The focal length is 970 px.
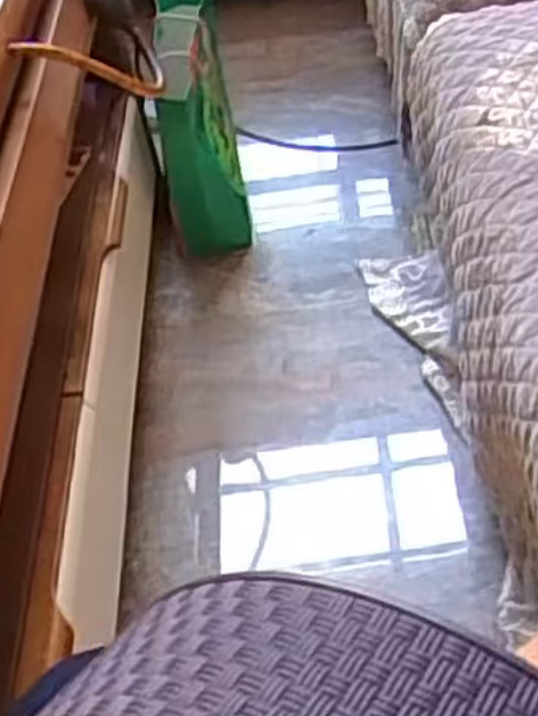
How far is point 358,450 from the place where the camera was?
1.371m

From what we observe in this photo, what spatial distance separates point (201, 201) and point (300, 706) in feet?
4.374

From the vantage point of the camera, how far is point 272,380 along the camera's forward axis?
1337 millimetres

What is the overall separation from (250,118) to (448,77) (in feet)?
2.722

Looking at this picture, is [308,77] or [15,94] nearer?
[15,94]

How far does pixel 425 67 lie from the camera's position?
1.161 metres

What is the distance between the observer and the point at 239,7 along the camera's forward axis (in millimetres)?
2231

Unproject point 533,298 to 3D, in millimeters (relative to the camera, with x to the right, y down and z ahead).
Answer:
(229, -51, 824)

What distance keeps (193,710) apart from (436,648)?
0.163 feet

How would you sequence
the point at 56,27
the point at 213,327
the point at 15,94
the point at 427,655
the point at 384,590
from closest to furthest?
the point at 427,655 < the point at 15,94 < the point at 384,590 < the point at 56,27 < the point at 213,327

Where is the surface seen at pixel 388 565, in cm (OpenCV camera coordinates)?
(13.8, 23.2, 113.4)

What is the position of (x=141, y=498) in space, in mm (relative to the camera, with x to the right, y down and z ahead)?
(-150, 165, 1234)

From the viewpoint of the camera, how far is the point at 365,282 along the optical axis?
1.466 meters

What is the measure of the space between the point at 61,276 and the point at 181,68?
1.435ft

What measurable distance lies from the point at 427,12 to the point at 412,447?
58.2 centimetres

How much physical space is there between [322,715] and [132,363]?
105.9 centimetres

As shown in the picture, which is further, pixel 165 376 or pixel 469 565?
pixel 165 376

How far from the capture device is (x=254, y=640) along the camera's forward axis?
0.219 m

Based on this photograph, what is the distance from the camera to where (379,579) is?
44.27 inches

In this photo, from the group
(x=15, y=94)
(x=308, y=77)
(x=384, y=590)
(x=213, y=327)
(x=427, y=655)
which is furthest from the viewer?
(x=308, y=77)

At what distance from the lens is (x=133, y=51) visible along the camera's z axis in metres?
1.285

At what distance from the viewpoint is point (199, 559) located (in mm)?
1205

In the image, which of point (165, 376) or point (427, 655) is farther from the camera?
point (165, 376)
